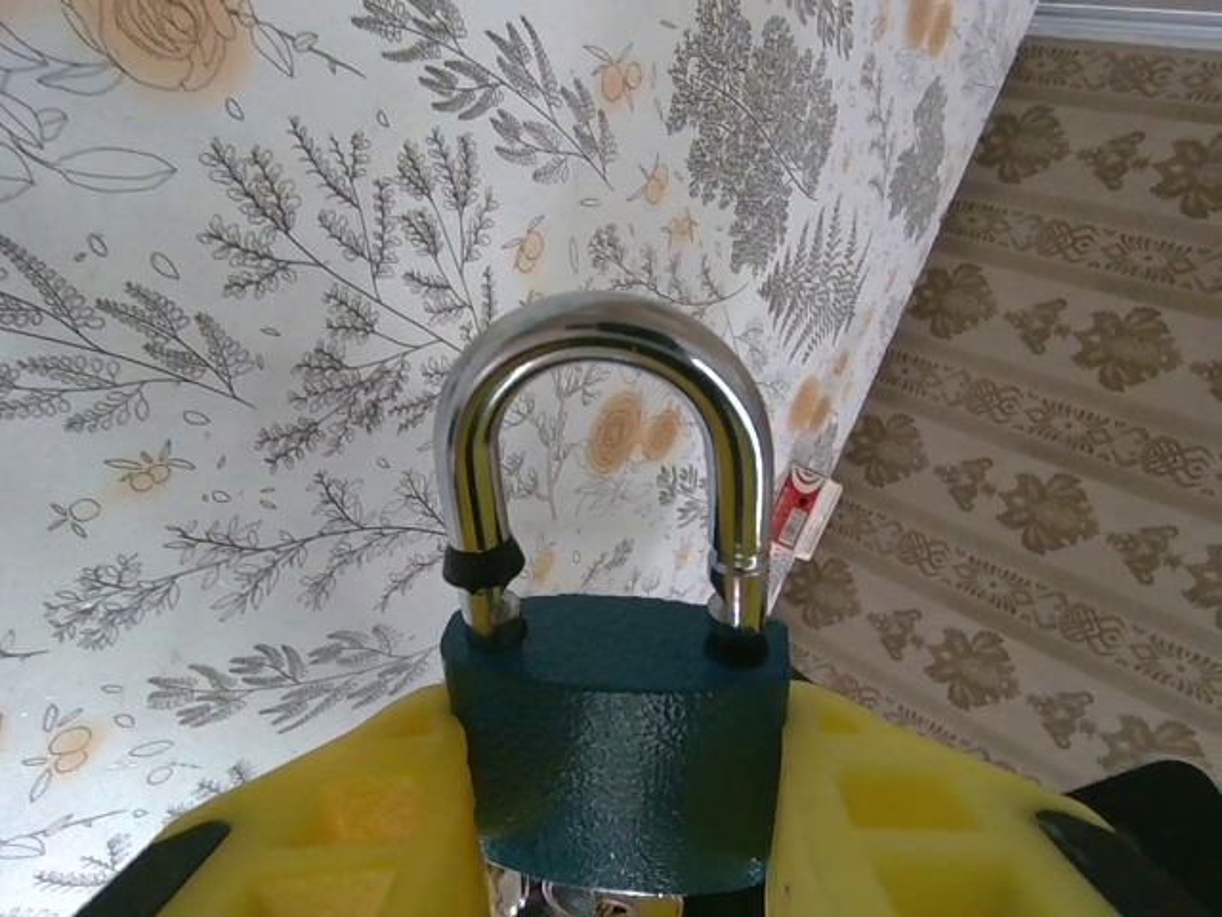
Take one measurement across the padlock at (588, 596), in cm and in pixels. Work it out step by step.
True size: about 3.1 cm
Opposite edges: (461, 601), (764, 590)
Size in pixels = sqrt((764 - 461)^2 + (601 - 590)^2) = 303 px
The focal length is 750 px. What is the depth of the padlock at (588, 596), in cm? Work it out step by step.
Depth = focal length * true size / size in pixels = 750 * 3.1 / 303 = 7.7 cm
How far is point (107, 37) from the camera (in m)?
0.14
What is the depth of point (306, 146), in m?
0.17
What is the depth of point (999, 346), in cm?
62.3
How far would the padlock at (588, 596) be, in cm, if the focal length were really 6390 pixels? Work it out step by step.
Depth = focal length * true size / size in pixels = 6390 * 3.1 / 303 = 65.4 cm
